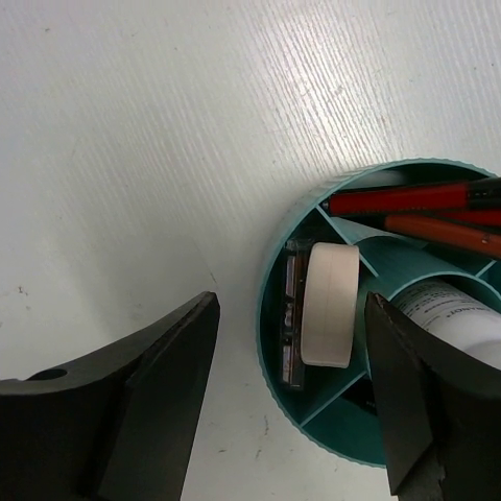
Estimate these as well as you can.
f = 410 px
**I'm aiming for the white bottle: left or right from here?
[A] left [B] right**
[B]

